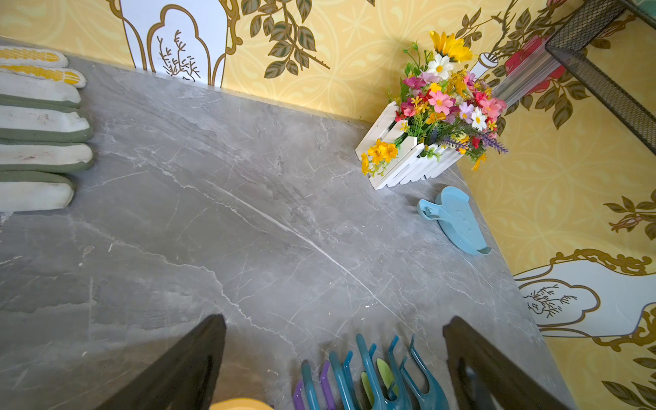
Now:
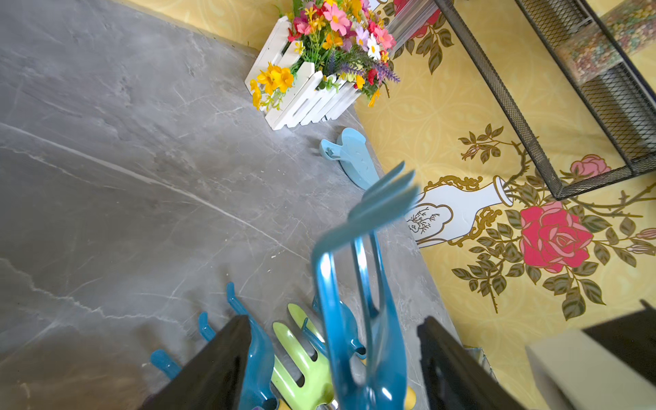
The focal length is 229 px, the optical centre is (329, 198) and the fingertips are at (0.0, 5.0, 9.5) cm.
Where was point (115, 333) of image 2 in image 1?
[256, 339]
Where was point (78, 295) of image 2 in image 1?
[241, 304]
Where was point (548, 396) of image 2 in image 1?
out of view
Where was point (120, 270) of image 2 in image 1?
[263, 292]
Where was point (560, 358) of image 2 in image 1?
out of view
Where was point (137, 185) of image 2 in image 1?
[279, 231]
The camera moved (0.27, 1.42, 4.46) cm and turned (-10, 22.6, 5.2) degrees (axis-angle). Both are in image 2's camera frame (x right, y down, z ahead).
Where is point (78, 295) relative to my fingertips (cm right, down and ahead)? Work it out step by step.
Match in image 1: (241, 304)
Lens distortion: small
Without the rotation = (241, 304) rotated by (10, -22.6, -5.2) degrees = (136, 292)
Shift in x = 136 - 78 = 58 px
Pixels from centre = 136 - 329 = -193 px
Depth = (focal length · move right - pixels from centre · move ahead) / shift = (229 · 0.27 - (-193) · 4.46) / 58 = (61.83 - (-860.78)) / 58 = 922.61 / 58 = 15.9 cm
Right of the camera ≈ -17.5 cm
Down from the camera ≈ 6.3 cm
From the fingertips = (right, down, depth) - fingertips = (-17.5, 6.3, 15.9) - (0.0, 5.0, 9.5) = (-17.5, 1.3, 6.4) cm
Between the fingers? no
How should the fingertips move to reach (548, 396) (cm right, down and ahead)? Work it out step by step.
Match in image 1: out of view, so can't triangulate
Depth ≈ 8.8 cm
Right of the camera ≈ 8.5 cm
Down from the camera ≈ 7.2 cm
From the fingertips = (right, down, depth) - fingertips = (8.5, 7.2, 8.8) - (0.0, 5.0, 9.5) = (8.5, 2.2, -0.7) cm
Between the fingers? no
